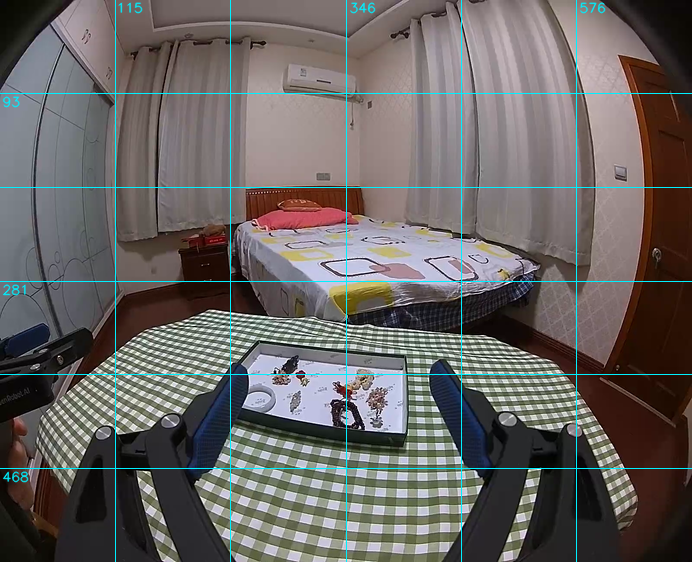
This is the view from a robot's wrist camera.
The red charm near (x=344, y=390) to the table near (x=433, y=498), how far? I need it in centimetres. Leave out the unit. 26.4
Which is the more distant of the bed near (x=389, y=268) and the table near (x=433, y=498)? bed
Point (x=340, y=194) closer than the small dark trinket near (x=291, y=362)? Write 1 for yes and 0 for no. 0
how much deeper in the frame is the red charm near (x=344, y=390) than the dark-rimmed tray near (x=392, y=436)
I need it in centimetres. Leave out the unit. 13.8
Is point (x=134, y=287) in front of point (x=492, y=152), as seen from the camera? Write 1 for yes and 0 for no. 0
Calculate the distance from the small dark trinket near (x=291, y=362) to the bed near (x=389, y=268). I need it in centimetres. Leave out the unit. 61.6
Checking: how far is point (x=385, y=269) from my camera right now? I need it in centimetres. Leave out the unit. 100.8
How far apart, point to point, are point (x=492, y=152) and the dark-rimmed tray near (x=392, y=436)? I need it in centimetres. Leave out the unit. 187.8
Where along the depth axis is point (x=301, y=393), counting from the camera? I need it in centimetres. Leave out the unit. 47.3
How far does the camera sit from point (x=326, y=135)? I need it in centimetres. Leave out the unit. 266.5
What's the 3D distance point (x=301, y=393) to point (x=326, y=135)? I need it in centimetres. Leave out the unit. 300.5
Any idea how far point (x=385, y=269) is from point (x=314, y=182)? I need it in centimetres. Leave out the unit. 220.3
